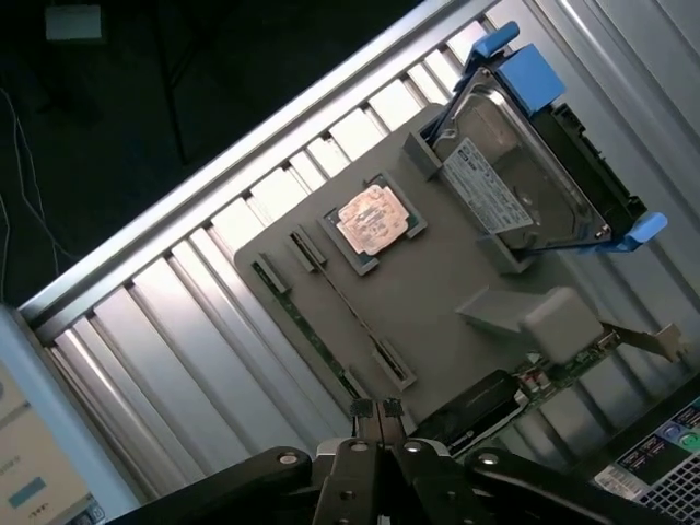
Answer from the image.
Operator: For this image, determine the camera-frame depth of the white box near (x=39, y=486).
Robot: Depth: 31.1 centimeters.
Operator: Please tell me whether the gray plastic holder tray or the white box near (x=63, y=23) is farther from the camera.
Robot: It's the white box.
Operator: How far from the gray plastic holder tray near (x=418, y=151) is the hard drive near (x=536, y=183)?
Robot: They're about 11.8 centimeters apart.
